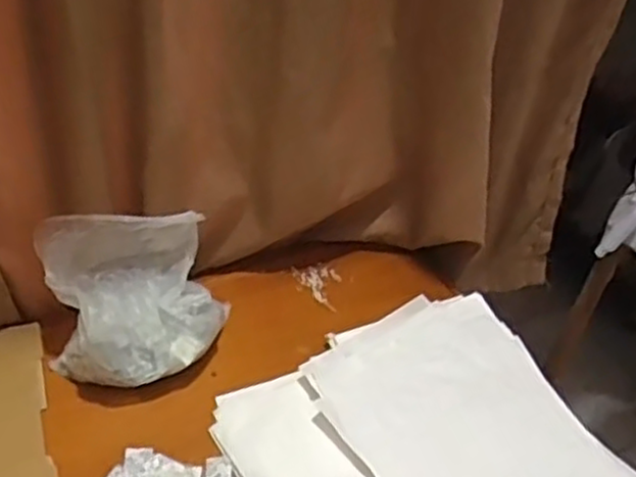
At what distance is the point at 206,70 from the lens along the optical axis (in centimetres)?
81.0

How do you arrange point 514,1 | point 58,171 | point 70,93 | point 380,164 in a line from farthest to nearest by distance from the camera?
1. point 380,164
2. point 514,1
3. point 58,171
4. point 70,93

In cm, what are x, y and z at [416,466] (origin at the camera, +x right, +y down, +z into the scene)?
(10.5, 24.6, 82.6)

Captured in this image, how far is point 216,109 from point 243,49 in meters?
0.083

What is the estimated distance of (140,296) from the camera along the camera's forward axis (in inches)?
34.43

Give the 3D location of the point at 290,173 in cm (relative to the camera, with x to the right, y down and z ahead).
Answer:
(-3.5, -8.1, 92.3)

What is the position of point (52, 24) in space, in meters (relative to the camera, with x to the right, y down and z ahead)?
(-0.250, -0.202, 0.683)

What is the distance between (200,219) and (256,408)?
238 millimetres

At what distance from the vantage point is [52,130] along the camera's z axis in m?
0.779

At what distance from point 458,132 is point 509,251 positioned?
1.167 feet

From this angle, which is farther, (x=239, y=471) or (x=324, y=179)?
(x=324, y=179)

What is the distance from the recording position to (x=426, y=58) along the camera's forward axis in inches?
34.29

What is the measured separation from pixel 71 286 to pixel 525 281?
2.414 feet

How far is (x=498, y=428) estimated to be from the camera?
2.876 feet

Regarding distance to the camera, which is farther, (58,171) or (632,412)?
(632,412)

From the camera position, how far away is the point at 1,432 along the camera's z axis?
2.692 feet

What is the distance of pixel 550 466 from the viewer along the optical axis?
84.8 cm

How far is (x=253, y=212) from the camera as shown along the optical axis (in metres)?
0.966

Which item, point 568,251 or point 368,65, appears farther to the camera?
point 568,251

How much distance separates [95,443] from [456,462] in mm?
402

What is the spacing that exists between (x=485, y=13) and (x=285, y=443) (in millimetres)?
510

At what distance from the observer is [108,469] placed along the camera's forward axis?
81.0cm

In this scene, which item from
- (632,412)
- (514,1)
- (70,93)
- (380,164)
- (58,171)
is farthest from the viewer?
(632,412)
